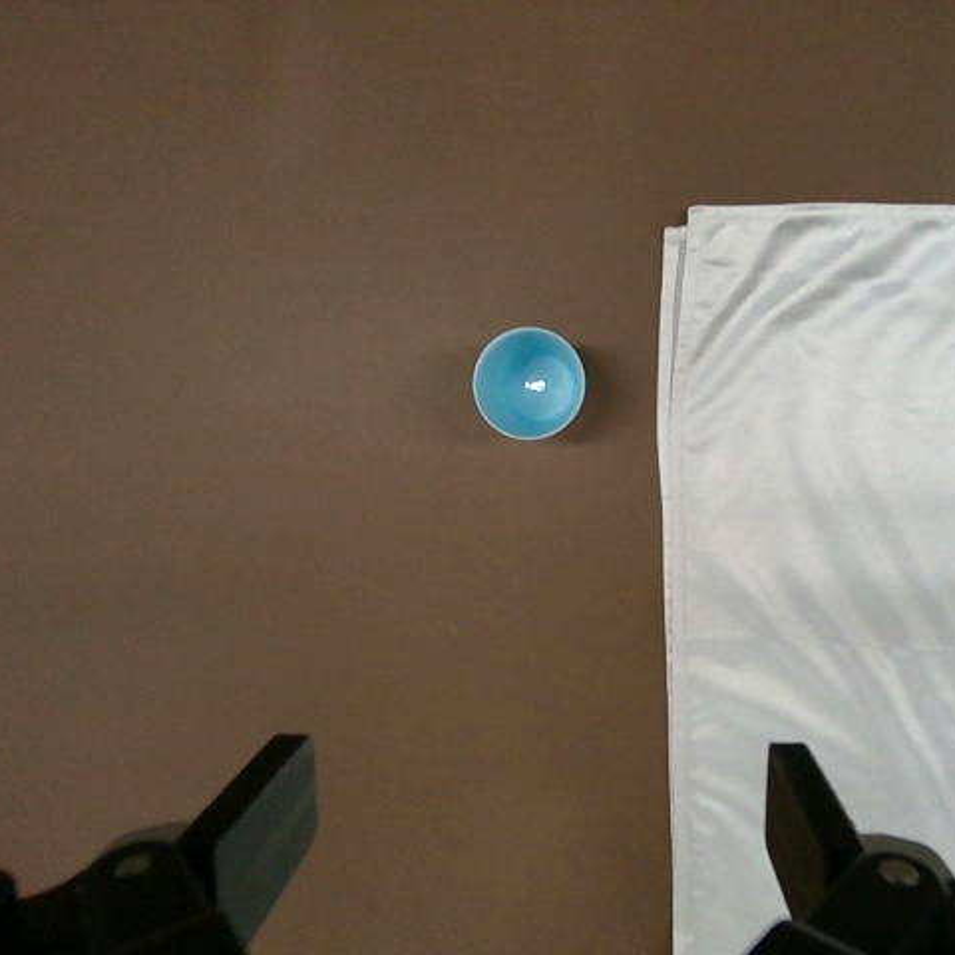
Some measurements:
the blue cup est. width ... 7.9 centimeters
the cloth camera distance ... 59.6 centimeters
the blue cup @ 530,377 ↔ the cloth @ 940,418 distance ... 31.8 centimeters
